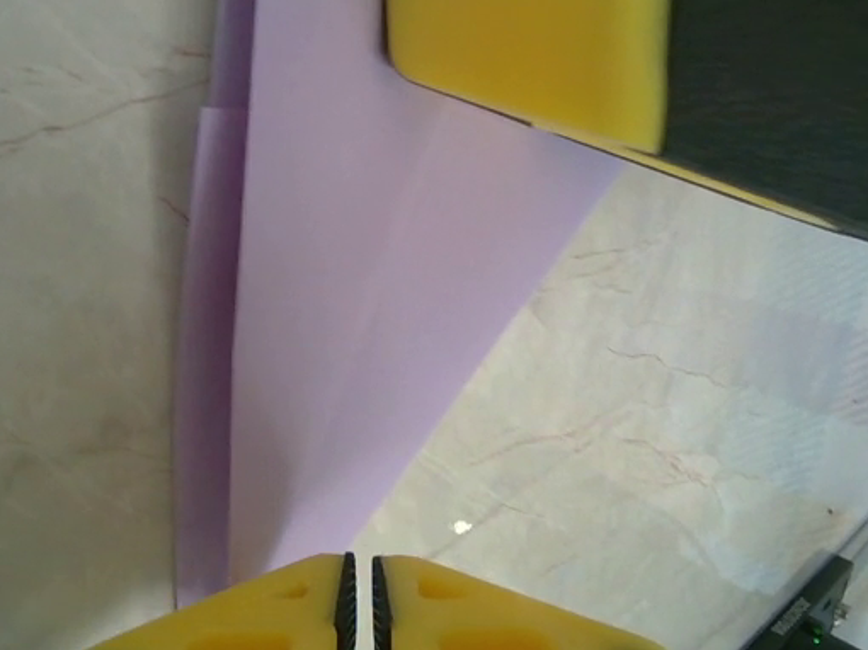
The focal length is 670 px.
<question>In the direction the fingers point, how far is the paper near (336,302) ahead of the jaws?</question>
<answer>roughly 2.7 centimetres</answer>
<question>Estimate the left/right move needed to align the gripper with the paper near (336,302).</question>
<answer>left 0.4 centimetres</answer>
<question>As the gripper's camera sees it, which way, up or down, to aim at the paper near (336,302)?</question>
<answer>up</answer>
